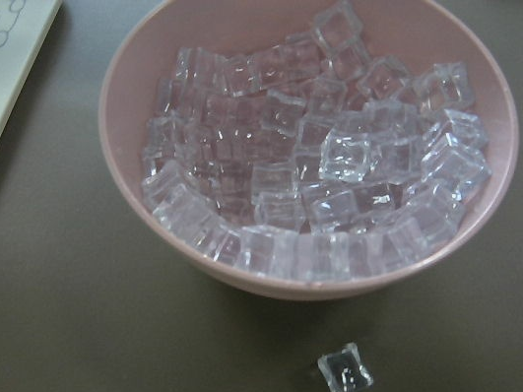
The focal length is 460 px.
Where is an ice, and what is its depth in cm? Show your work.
Pixel: (347, 376)
Opposite edges: (326, 380), (361, 364)
Span in pixels = sqrt((361 - 326)**2 + (380 - 364)**2) = 38 px
Real span ~ 2.2 cm
Depth = focal length * real span / span in pixels = 460 * 2.2 / 38 = 26.6 cm
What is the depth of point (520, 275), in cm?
27.4
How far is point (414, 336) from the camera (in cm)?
25.8
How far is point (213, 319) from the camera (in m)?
0.262
